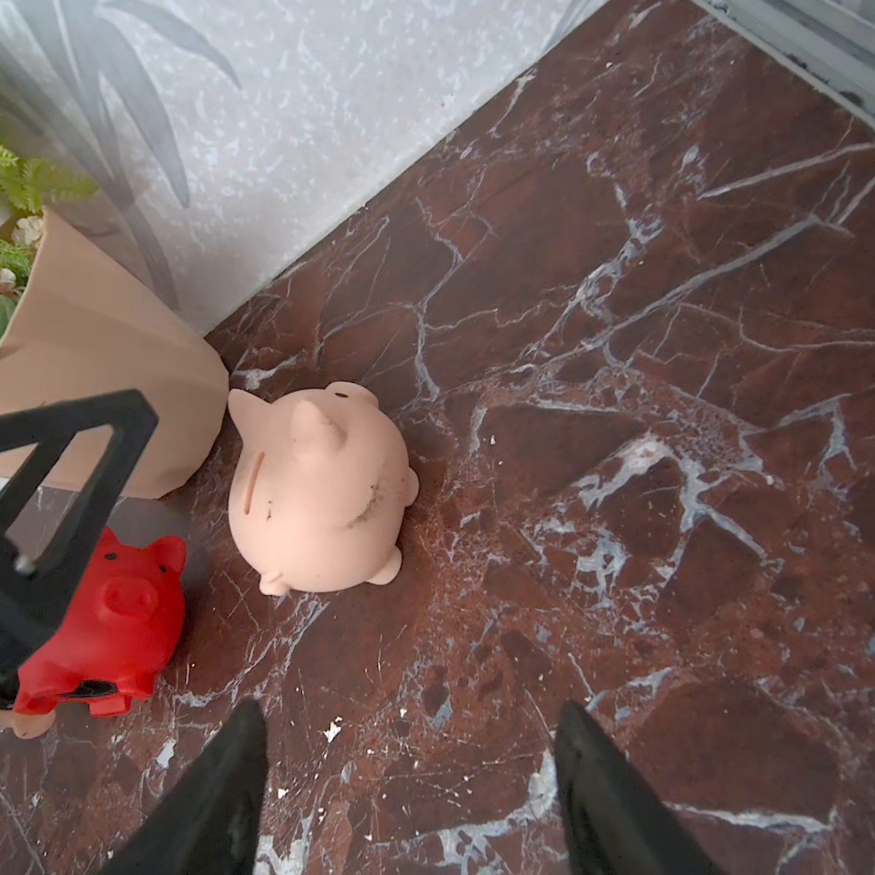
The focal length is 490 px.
> With a dark bar growing down from the image's top, would the peach piggy bank @ (326, 484) stay uncovered longer than the red piggy bank @ (102, 660)?
no
> Swiping the peach piggy bank @ (326, 484) toward the gripper: right or left, from the camera's view?
right
> If this photo were printed on thin paper and viewed from the front, which side would the red piggy bank @ (102, 660) be on, left or right?
left
> For a person standing opposite the camera and facing it, which side of the peach piggy bank @ (326, 484) is the red piggy bank @ (102, 660) on from their point of view, left or right?
right
